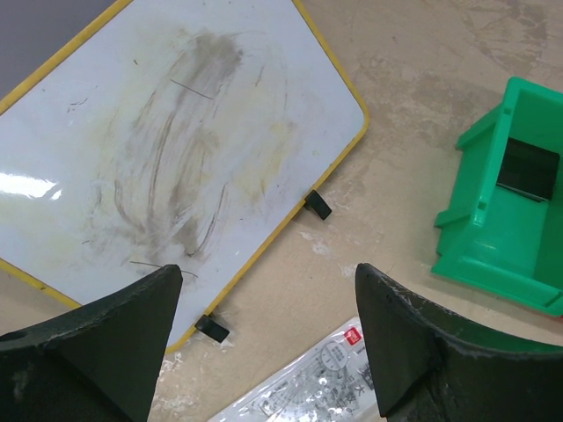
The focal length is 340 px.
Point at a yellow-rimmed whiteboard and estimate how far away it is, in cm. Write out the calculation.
Position in the image: (174, 142)
Opposite edges: (66, 59), (272, 238)
Span in pixels = sqrt((272 - 66)^2 + (238 - 59)^2) = 273 px
Real span: about 20.3 cm
Depth = focal length * real span / span in pixels = 340 * 20.3 / 273 = 25.3 cm
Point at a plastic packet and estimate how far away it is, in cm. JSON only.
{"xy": [327, 384], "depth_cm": 31.2}
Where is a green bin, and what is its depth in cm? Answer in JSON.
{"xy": [501, 224], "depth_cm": 35.1}
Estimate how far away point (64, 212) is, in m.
0.235
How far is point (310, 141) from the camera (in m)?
0.316
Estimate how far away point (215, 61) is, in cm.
26.2
